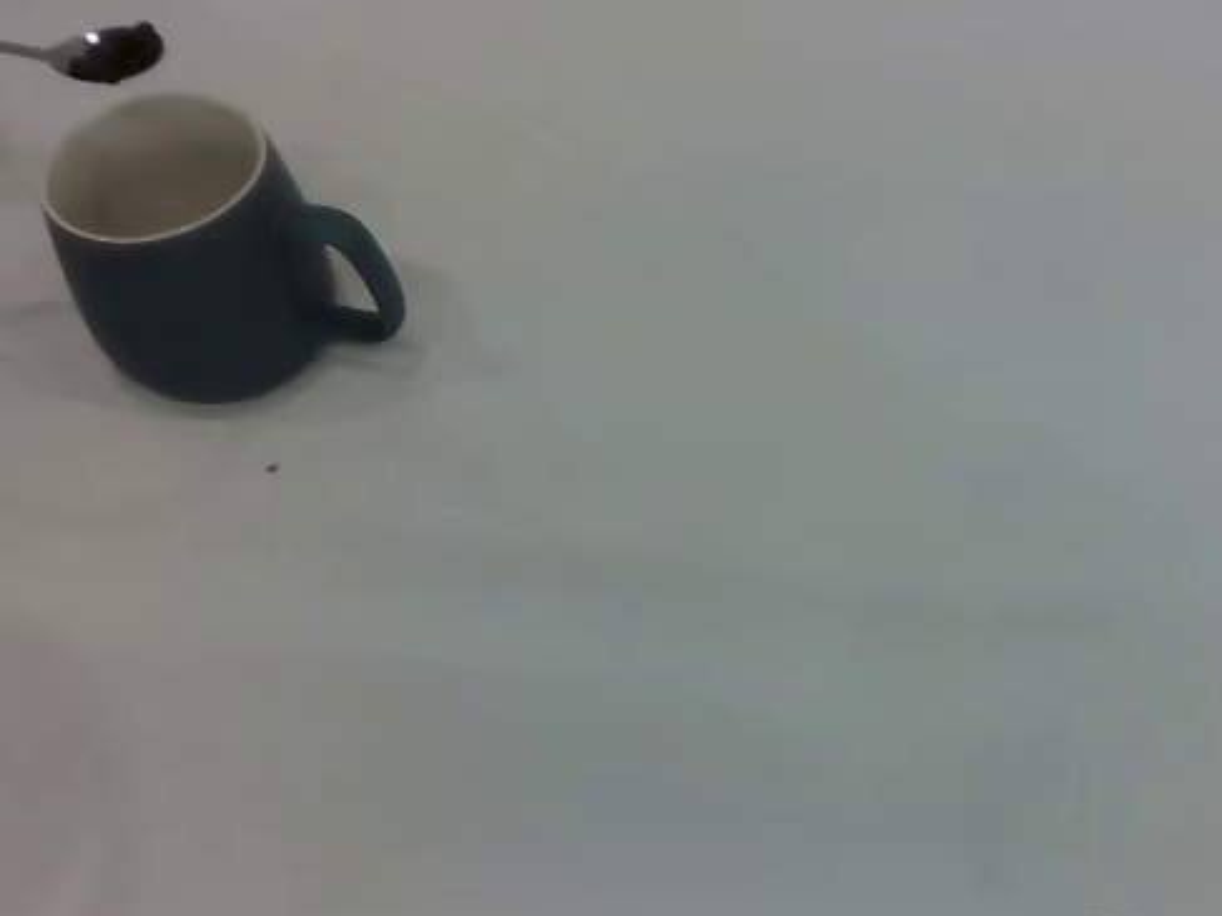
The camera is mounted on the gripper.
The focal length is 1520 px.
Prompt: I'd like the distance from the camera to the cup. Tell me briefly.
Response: The z-distance from the camera to the cup is 54.0 cm.

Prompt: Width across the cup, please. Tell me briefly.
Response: The cup measures 9.0 cm across.

